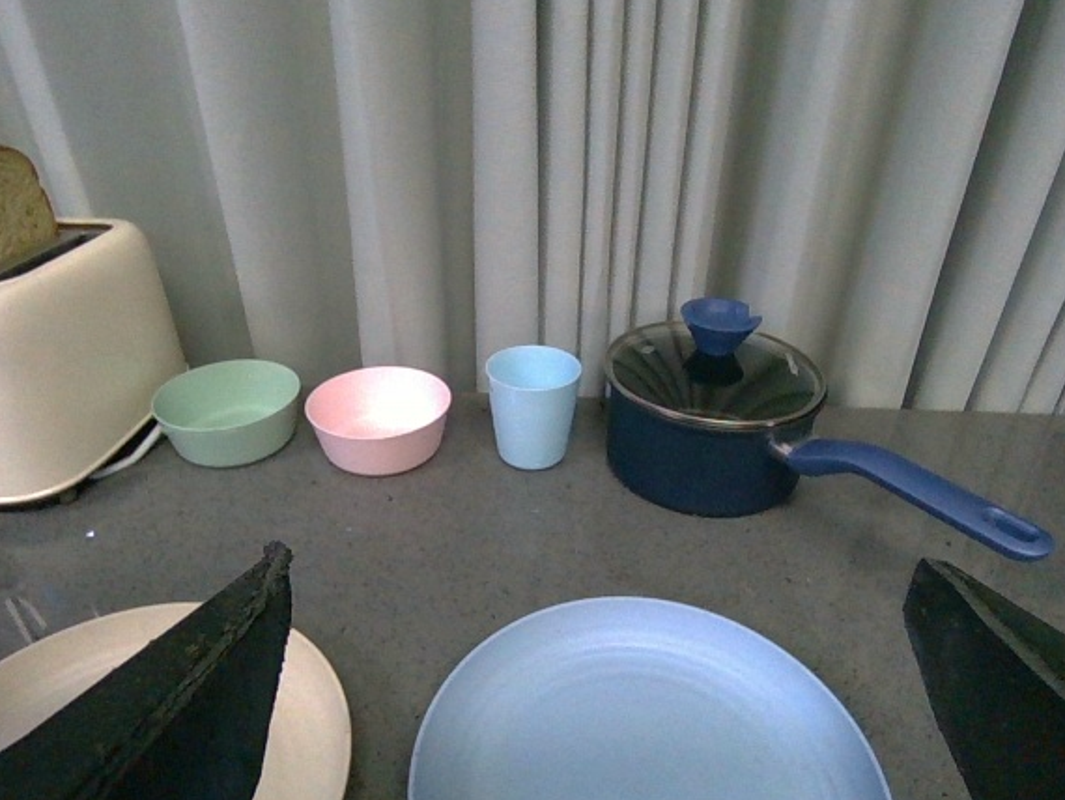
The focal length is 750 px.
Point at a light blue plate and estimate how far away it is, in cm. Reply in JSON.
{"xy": [653, 742], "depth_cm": 38.4}
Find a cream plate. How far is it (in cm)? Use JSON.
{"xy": [307, 748], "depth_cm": 35.9}
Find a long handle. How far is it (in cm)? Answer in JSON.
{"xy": [914, 500], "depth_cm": 44.3}
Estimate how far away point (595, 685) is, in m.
0.412
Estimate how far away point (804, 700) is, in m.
0.396
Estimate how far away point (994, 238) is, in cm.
60.4
